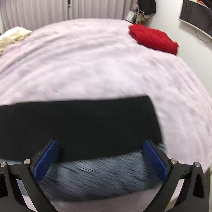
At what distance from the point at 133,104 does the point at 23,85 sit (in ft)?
0.87

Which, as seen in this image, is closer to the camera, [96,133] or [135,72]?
[96,133]

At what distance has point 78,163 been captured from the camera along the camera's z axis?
10.9 cm

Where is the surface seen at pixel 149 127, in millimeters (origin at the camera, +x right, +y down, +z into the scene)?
(67, 33, 142)

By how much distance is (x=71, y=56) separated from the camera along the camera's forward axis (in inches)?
10.52

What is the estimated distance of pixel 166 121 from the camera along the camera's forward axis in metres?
0.15

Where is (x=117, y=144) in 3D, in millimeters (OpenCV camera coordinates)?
(15, 51, 125)

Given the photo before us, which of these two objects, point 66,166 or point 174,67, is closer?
point 66,166

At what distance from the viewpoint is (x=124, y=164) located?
112mm

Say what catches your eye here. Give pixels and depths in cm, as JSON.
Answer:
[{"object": "folded red garment", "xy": [153, 40], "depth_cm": 32.0}, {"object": "blue-grey patterned cloth", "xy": [103, 173], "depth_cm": 10.5}]

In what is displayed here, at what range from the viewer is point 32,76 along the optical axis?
0.687 feet

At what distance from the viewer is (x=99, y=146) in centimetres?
12.2

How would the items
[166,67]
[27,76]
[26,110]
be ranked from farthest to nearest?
[166,67] → [27,76] → [26,110]

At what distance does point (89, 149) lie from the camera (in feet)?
0.39

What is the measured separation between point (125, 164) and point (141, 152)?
0.091ft

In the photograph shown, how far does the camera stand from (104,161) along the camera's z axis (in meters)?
0.11

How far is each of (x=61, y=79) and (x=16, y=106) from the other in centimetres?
12.0

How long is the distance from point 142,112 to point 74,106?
4.41 inches
